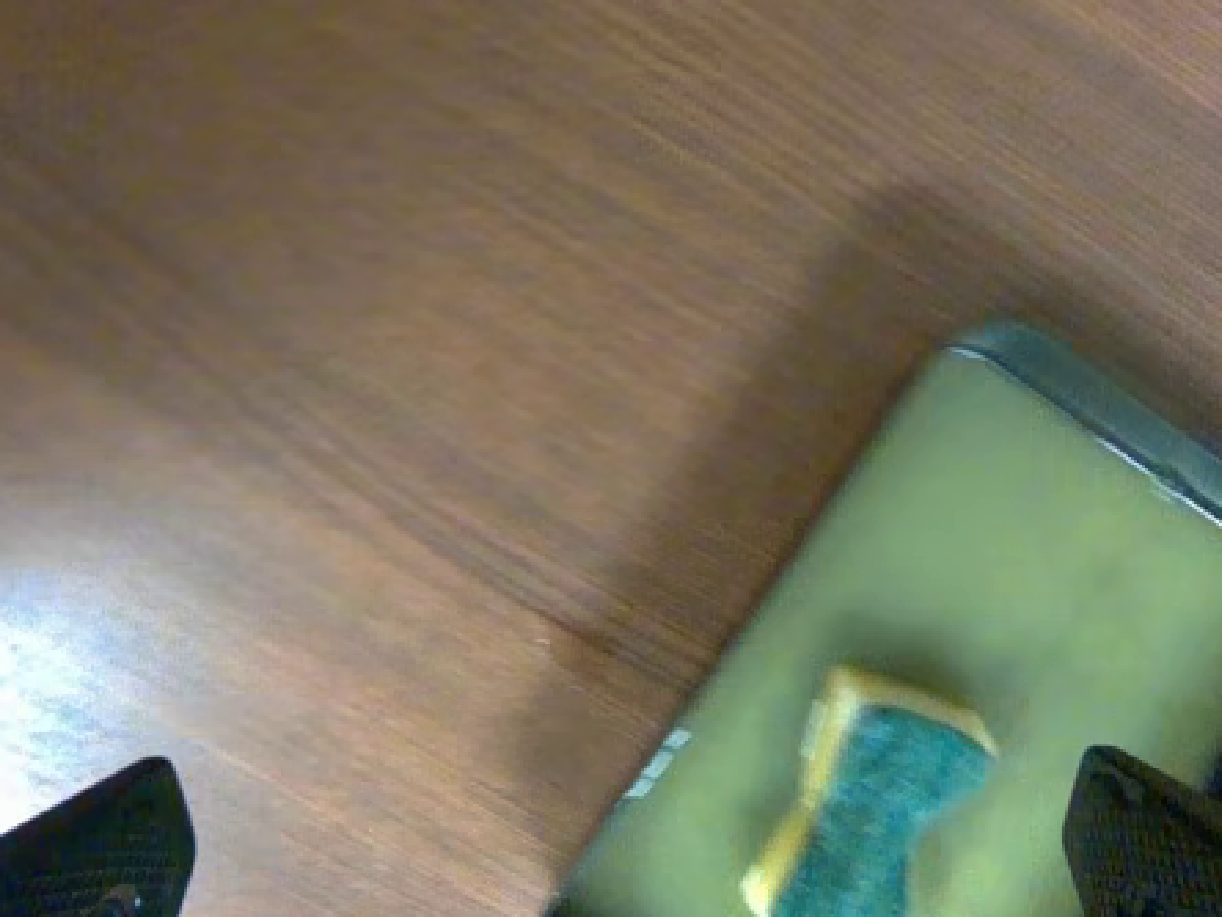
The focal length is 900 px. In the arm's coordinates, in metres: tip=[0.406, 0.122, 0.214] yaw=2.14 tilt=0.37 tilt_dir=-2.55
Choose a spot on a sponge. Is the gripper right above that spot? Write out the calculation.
Sponge: pixel (898, 747)
Going straight down, the gripper lands at: (638, 525)
Error right in the image ≈ 0.086 m
Error up in the image ≈ -0.068 m
Image right, in the arm's axes = (cos(yaw), sin(yaw)) = (cos(2.14), sin(2.14)) = (-0.539, 0.842)
Image up, in the arm's axes = (-sin(yaw), cos(yaw)) = (-0.842, -0.539)
Move = error right · image right + error up · image up = 0.086 · (-0.539, 0.842) + (-0.068) · (-0.842, -0.539) = (0.011, 0.109) m
Target = tip + move = (0.406, 0.122) + (0.011, 0.109) = (0.417, 0.231) m
Length of the move = √(0.011² + 0.109²) = 0.110 m
Lined up (within 0.02 m)? 0.110 ≥ 0.02, so no
